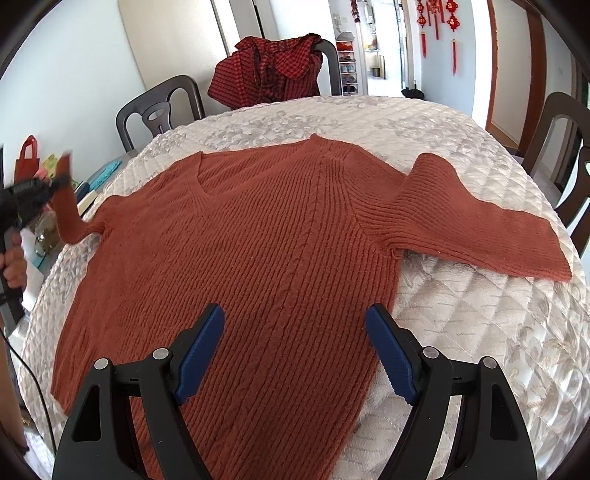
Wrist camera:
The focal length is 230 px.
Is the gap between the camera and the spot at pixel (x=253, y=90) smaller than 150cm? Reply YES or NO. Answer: YES
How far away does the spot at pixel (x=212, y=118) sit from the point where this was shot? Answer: around 50.1cm
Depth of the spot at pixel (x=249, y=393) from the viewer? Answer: around 10.4cm
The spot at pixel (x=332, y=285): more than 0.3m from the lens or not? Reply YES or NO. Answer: NO
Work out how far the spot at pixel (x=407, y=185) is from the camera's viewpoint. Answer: around 15.0cm
